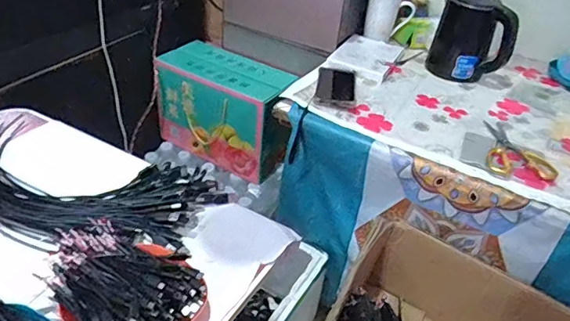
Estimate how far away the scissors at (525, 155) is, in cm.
85.0
